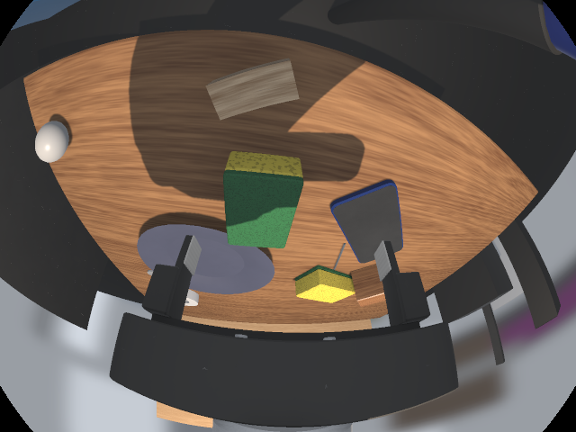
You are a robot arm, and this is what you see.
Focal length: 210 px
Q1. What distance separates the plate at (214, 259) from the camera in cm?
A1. 27.5 cm.

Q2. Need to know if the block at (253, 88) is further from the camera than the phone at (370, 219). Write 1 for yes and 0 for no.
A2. 0

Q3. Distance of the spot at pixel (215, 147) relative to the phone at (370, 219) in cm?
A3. 17.1 cm.

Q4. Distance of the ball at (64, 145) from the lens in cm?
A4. 10.2 cm.

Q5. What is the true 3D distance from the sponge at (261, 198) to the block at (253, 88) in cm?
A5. 7.8 cm.

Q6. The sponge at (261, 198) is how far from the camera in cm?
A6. 15.3 cm.

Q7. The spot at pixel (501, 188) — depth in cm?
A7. 19.2 cm.

